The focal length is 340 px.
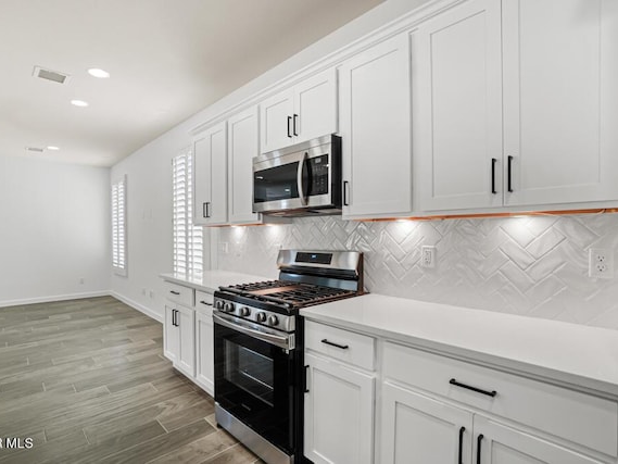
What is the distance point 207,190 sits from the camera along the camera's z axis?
3369 mm

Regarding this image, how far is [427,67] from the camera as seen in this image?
5.62 ft

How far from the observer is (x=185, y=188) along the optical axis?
4364 millimetres

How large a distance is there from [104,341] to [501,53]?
4.89 m

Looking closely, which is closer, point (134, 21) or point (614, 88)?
point (614, 88)

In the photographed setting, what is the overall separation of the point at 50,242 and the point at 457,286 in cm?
752

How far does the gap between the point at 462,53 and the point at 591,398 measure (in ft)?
4.72

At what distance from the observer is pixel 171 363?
357 cm

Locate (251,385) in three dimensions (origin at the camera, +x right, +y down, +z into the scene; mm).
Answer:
(-365, 968, 2140)

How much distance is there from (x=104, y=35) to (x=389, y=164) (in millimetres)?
2274

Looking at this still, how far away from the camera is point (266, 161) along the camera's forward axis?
2.58 metres

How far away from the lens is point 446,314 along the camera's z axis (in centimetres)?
174

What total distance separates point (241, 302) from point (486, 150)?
1.62 m

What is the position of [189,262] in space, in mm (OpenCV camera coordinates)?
(-1535, 391, 4323)

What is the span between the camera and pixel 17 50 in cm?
260

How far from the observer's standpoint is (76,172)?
6.87 m

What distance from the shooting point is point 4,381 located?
3.11 metres

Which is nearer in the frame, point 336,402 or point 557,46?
point 557,46

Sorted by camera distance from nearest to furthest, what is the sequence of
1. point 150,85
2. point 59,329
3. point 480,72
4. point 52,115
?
1. point 480,72
2. point 150,85
3. point 52,115
4. point 59,329

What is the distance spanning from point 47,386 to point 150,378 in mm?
887

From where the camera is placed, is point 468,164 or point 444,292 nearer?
point 468,164

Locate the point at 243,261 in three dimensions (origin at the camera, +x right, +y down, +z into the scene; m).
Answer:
(-0.67, 0.30, 3.49)

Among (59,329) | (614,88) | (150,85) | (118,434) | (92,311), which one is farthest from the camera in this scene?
(92,311)
